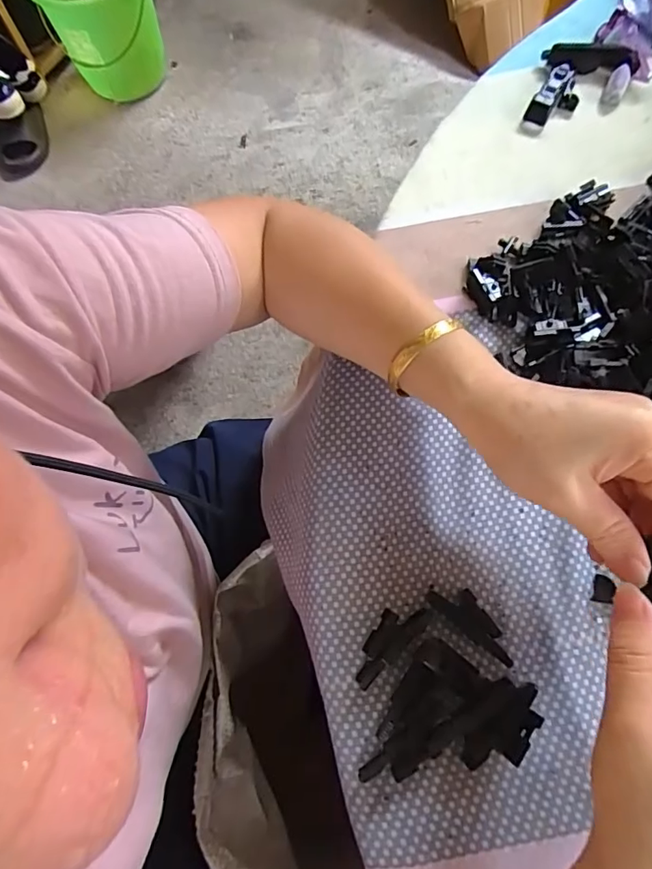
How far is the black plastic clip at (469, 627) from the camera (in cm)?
27.9
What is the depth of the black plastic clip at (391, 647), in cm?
28.2
